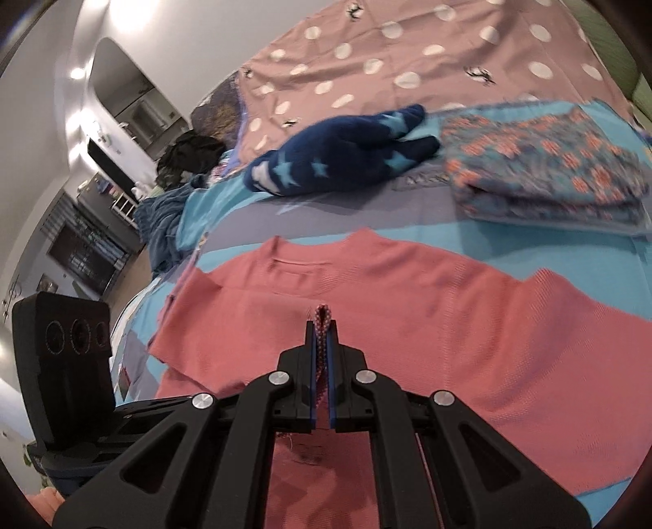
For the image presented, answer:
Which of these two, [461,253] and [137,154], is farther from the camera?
[137,154]

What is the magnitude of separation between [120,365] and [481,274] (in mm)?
1092

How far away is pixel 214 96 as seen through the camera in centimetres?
107.7

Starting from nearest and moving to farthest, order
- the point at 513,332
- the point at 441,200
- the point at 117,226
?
the point at 513,332 < the point at 441,200 < the point at 117,226

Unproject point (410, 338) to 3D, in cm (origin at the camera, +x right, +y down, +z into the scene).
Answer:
(6.1, 5.2, 16.3)

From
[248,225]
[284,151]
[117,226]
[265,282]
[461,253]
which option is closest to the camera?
[461,253]

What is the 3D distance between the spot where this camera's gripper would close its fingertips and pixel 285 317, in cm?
11.3

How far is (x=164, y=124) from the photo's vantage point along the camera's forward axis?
2.926 m

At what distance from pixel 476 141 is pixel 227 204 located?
0.671m

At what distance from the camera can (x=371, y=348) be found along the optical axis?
0.175 metres

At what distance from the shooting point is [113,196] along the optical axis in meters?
3.094

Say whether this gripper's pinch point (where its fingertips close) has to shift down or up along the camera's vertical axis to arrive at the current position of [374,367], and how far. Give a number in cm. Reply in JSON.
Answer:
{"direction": "down", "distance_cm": 3.6}

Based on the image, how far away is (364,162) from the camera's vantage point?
0.274m

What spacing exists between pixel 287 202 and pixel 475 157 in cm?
30.6

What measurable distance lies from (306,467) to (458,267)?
0.619 ft

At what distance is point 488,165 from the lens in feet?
0.502

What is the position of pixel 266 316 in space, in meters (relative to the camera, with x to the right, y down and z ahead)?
(-0.059, 0.053, 0.251)

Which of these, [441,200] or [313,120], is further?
[313,120]

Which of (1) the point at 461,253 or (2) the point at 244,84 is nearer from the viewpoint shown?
(1) the point at 461,253

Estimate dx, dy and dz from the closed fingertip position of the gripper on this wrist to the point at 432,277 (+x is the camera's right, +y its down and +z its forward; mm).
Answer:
(82, -27, 51)

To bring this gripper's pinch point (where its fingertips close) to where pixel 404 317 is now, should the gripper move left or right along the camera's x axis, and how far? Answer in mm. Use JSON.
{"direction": "right", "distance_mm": 58}

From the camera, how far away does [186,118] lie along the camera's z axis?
1492 millimetres

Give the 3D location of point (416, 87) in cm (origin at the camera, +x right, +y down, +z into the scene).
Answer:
(23.5, -44.8, 48.5)

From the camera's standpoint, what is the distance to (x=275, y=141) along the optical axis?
2.558 ft

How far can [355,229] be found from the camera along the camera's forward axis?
26.5 cm

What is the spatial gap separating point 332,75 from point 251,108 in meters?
0.462

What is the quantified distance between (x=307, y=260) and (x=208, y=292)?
0.535 ft
